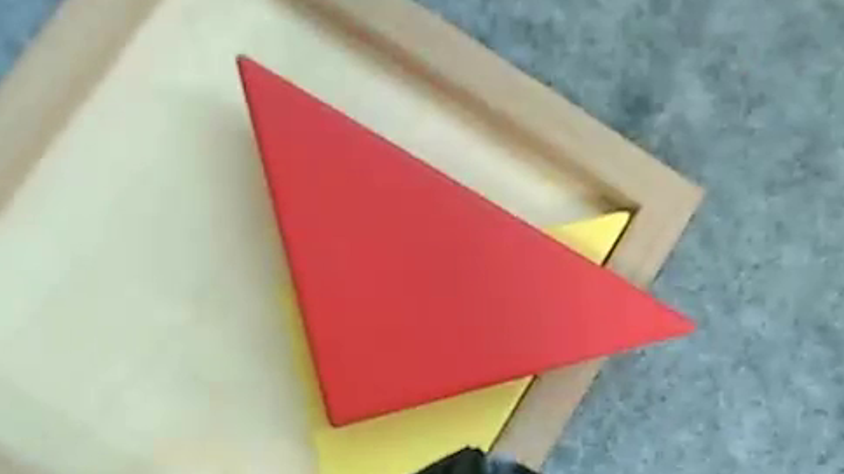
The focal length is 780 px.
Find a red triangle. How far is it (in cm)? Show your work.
Position in the image: (436, 295)
Endpoints: (332, 420), (468, 189)
Span in pixels = sqrt((468 - 332)**2 + (420 - 189)**2) = 268 px
Real span ~ 4.7 cm
Distance = focal length * real span / span in pixels = 780 * 4.7 / 268 = 13.7 cm
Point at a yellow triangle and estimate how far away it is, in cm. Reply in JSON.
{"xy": [370, 455], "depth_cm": 14.5}
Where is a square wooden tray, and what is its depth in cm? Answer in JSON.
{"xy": [135, 429], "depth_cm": 14.7}
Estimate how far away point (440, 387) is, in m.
0.137
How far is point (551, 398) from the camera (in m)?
0.151
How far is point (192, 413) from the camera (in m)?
0.148
